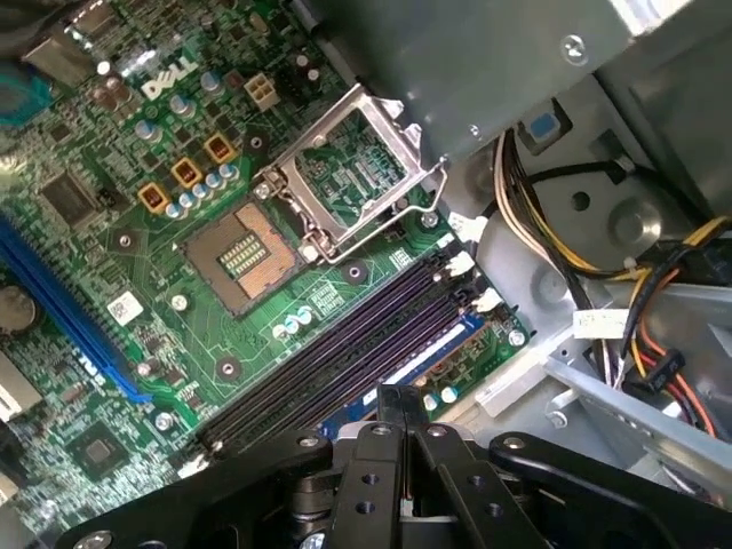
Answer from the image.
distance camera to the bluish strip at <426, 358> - 7.4 in.
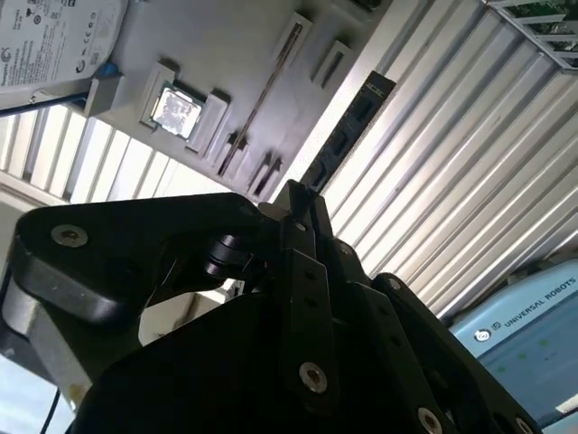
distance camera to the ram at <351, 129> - 5.3 in.
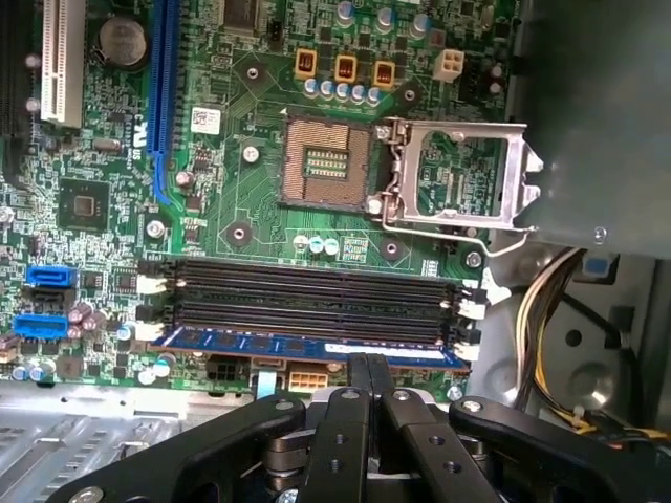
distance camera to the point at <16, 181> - 7.3 in.
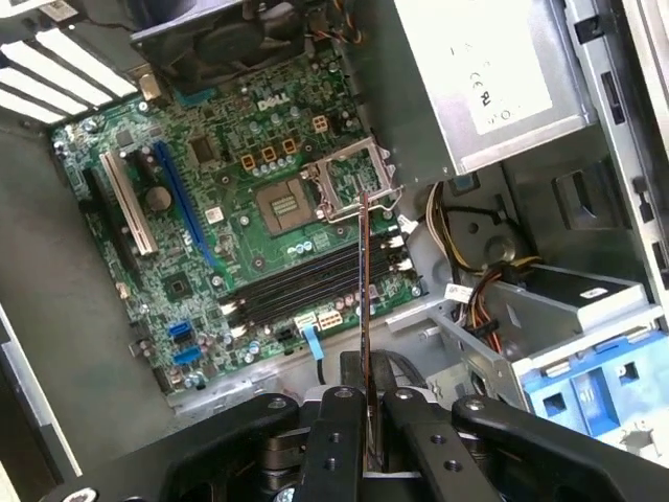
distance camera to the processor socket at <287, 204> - 13.8 in.
